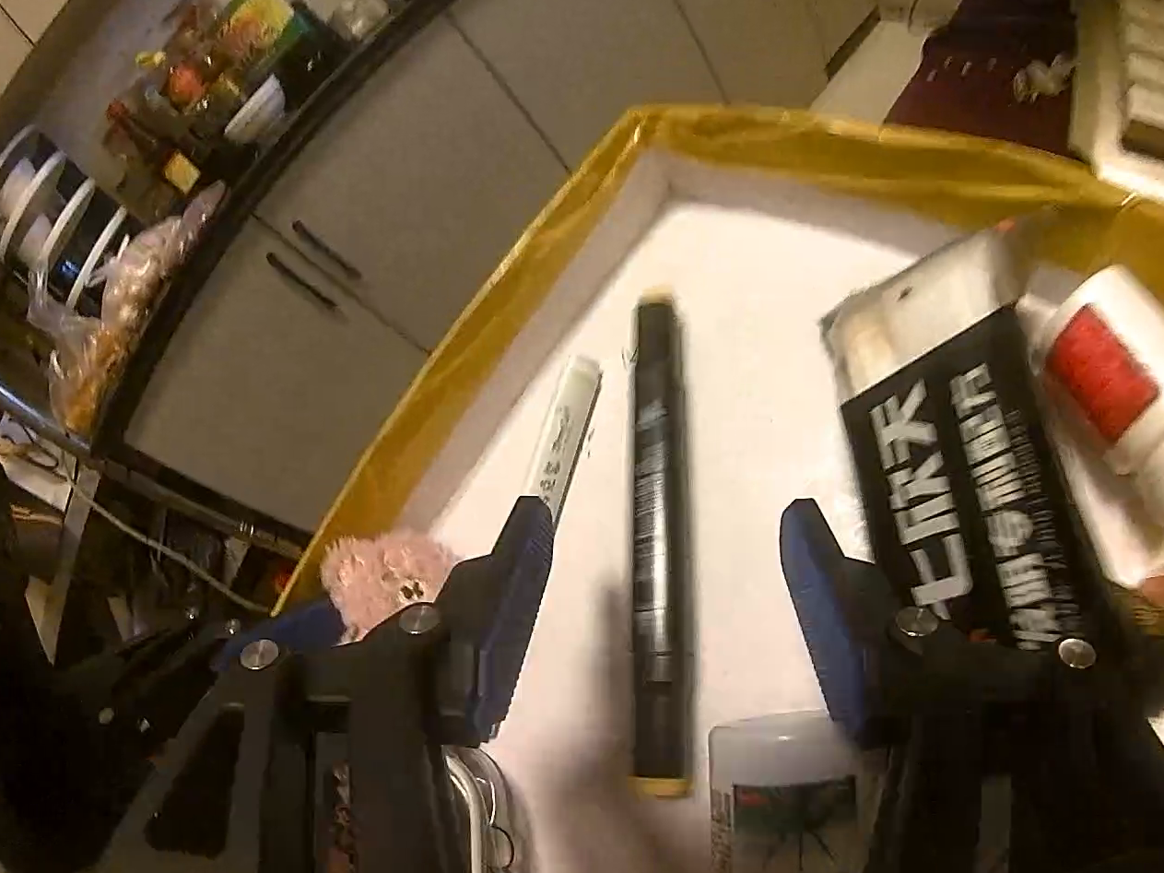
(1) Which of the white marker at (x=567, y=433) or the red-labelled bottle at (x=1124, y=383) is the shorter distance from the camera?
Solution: red-labelled bottle
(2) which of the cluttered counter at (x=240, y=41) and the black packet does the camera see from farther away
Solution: cluttered counter
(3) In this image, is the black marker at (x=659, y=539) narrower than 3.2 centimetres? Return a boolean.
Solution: True
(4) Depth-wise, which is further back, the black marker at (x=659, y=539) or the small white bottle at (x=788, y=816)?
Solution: black marker
